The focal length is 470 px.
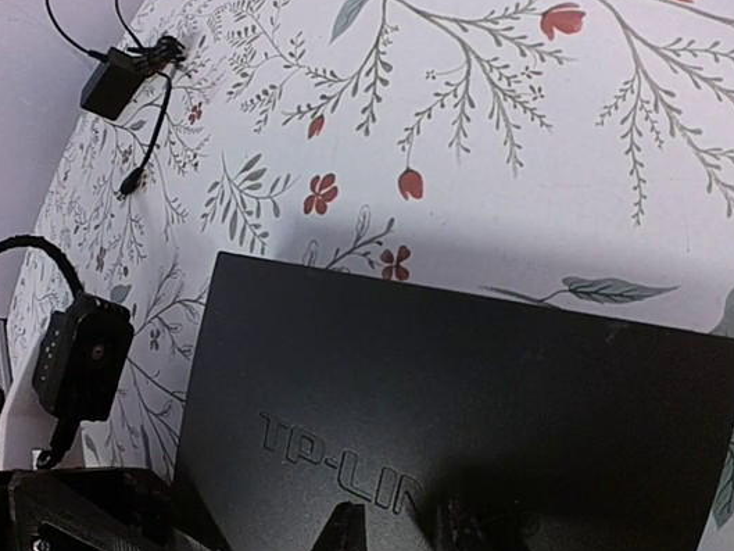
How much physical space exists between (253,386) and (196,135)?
0.542 ft

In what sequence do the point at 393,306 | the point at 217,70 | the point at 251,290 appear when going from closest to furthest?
the point at 393,306 → the point at 251,290 → the point at 217,70

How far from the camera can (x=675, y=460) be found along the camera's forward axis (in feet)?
0.232

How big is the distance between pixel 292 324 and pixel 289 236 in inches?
2.22

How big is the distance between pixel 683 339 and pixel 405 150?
106 mm

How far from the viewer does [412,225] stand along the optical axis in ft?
0.481

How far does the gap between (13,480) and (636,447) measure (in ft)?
0.654

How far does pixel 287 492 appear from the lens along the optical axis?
12.0 cm

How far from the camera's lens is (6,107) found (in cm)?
39.9

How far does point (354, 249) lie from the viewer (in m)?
0.159

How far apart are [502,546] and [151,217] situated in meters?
0.246

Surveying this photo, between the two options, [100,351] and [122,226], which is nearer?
[100,351]

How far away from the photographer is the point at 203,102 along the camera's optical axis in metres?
0.247

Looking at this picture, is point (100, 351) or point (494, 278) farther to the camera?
point (100, 351)

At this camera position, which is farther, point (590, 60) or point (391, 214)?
point (391, 214)

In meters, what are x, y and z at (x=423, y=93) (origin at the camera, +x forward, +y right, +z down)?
(0.154, 0.019, -0.063)

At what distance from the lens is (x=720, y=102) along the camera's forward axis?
0.095 m

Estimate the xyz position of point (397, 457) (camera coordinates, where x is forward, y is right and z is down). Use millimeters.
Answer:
(104, 7, 42)

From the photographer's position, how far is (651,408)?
0.076 meters

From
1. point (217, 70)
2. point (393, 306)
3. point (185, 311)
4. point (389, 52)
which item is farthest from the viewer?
point (217, 70)

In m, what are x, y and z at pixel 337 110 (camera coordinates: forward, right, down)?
(0.178, -0.012, -0.065)

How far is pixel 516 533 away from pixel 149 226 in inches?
9.65

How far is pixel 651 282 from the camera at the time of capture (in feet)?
0.332
